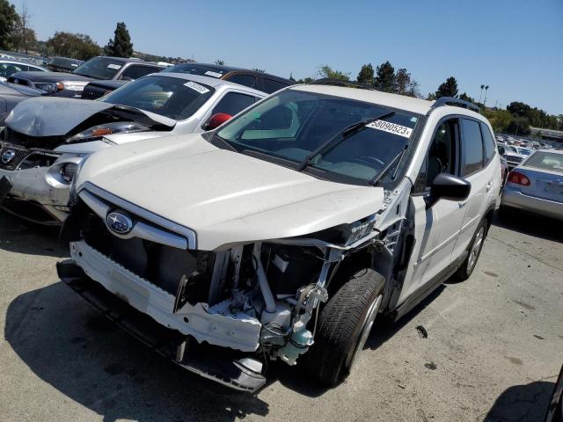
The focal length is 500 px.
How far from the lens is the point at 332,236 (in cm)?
285

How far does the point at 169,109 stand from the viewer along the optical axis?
588cm

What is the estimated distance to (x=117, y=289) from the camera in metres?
2.89

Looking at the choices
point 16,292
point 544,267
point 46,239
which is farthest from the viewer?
point 544,267

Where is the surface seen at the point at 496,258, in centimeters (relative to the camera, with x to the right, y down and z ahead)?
(317, 71, 732)

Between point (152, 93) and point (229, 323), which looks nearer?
point (229, 323)

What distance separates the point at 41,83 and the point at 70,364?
888 centimetres

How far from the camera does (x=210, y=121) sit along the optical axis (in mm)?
5363

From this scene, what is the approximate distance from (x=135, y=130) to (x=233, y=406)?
11.0ft

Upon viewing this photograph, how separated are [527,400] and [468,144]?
91.8 inches

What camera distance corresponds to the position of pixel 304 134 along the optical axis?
3996 mm

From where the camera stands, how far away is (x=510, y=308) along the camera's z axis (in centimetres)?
540

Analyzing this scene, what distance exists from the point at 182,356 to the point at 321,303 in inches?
38.8

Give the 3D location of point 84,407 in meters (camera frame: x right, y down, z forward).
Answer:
(-1.07, 1.07, 2.70)

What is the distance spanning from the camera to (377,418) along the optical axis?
307 cm

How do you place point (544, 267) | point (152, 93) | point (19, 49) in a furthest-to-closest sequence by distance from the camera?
point (19, 49), point (544, 267), point (152, 93)

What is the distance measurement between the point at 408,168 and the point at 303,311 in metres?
1.40

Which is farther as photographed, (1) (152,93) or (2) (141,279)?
(1) (152,93)

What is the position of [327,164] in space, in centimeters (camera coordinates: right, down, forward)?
(34, -34, 363)

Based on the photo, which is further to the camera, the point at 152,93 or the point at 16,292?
the point at 152,93

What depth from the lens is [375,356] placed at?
380 cm

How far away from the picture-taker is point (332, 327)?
3.00 m

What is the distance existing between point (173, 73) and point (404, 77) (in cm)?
2647
